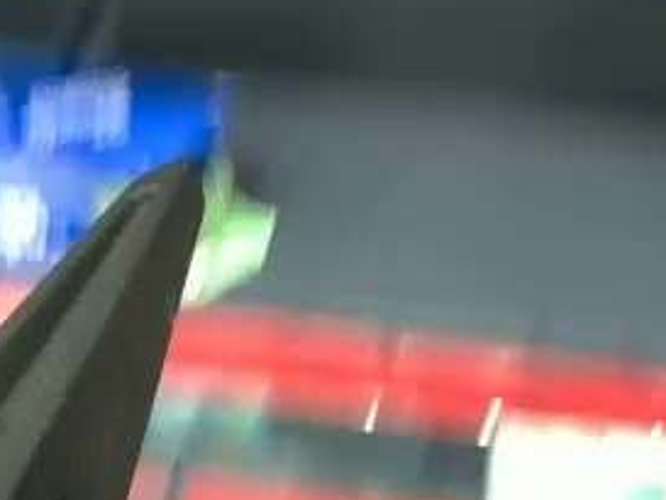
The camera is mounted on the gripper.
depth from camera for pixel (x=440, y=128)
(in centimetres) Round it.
42 cm

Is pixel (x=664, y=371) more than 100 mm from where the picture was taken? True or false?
true

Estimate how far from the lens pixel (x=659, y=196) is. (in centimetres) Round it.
39 cm

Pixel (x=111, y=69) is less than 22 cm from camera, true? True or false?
false

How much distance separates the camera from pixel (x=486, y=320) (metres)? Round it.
0.36 m

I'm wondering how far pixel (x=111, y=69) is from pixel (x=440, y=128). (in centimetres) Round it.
18 cm

